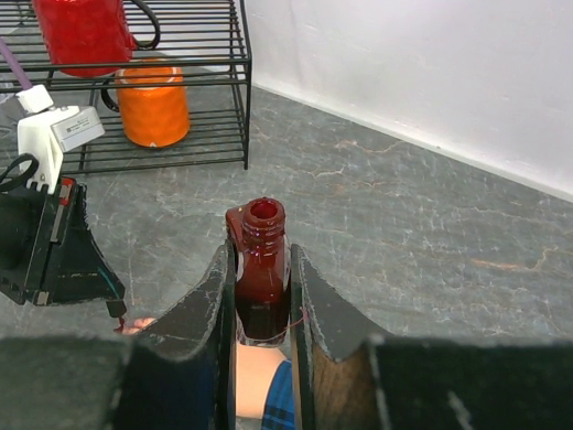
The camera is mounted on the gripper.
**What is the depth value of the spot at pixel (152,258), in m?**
Approx. 0.481m

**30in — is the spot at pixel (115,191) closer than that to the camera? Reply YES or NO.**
YES

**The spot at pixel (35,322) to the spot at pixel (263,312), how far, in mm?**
Approx. 392mm

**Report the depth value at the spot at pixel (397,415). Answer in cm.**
Approx. 3.2cm

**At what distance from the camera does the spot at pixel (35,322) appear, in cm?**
Approx. 42.4cm

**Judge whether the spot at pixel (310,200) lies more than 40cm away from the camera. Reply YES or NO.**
YES

